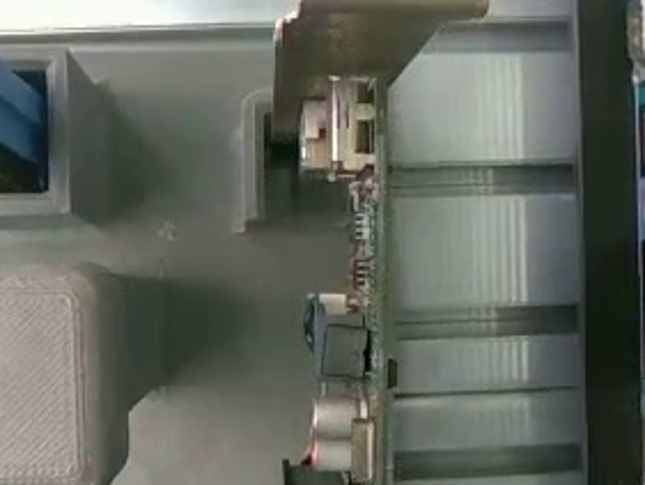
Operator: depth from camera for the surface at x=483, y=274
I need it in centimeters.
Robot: 25.7 cm.
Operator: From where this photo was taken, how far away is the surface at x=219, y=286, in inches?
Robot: 9.7 in.
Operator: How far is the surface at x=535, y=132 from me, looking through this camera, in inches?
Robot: 10.2 in.
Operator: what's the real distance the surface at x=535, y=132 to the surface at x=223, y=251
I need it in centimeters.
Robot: 9.4 cm.
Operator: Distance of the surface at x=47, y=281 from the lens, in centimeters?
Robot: 10.5 cm.
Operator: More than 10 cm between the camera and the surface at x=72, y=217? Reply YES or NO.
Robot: YES.
